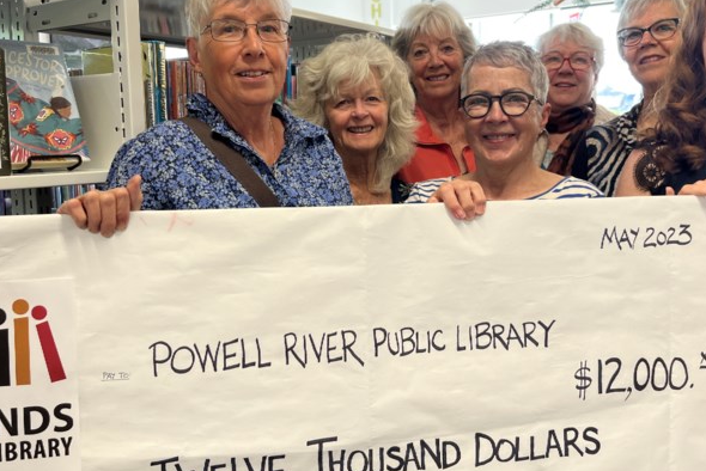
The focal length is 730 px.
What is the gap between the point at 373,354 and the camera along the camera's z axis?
4.12 ft

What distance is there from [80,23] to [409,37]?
3.38 feet

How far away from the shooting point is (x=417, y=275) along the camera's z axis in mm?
1261

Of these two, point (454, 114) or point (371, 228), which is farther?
point (454, 114)

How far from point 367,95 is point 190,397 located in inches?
43.0

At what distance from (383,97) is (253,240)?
970 mm

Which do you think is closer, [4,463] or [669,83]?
[4,463]

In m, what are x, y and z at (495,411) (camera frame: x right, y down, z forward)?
(0.25, 0.31, 1.29)

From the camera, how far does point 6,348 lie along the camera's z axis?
114 cm

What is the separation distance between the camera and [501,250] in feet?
4.20

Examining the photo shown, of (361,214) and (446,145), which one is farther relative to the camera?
(446,145)

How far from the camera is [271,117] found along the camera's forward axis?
1663 millimetres

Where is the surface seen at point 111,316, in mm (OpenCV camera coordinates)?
(-386, 129, 1178)

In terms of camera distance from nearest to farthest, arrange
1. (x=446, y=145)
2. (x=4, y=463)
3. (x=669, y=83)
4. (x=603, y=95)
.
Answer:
(x=4, y=463) < (x=669, y=83) < (x=446, y=145) < (x=603, y=95)

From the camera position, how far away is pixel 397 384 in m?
1.26

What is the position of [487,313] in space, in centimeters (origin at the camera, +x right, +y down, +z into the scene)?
(24, 14, 128)

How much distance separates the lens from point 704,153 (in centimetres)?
140

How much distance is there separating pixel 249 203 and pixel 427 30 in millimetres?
1124

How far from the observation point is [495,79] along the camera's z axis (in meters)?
1.56

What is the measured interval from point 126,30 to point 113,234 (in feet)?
2.68

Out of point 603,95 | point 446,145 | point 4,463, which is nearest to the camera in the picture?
point 4,463

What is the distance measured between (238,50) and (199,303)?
1.92ft

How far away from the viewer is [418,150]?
88.6 inches
